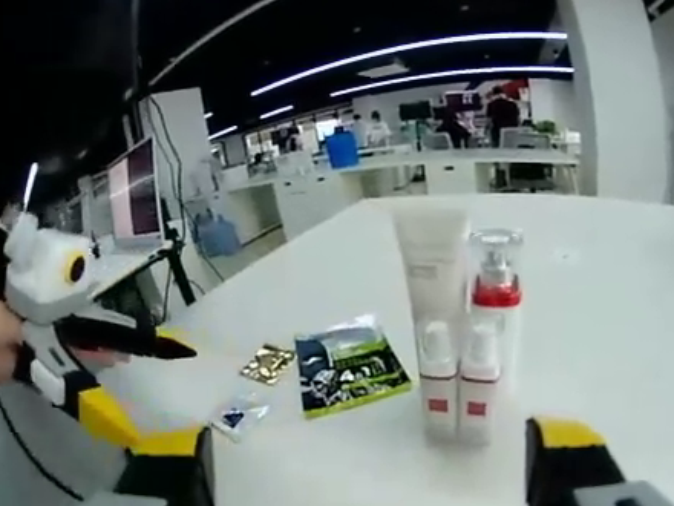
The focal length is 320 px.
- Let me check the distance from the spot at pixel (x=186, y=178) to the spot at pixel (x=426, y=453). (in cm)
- Around 467.3 cm.
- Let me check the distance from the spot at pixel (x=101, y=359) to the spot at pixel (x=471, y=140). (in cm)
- Around 445.0 cm.
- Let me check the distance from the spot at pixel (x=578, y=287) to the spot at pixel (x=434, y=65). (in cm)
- Around 584.6 cm.
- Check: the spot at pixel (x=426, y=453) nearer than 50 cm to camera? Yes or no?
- Yes.
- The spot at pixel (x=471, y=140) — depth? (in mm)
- Around 3862 mm.
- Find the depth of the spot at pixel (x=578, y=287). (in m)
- Around 0.390 m.
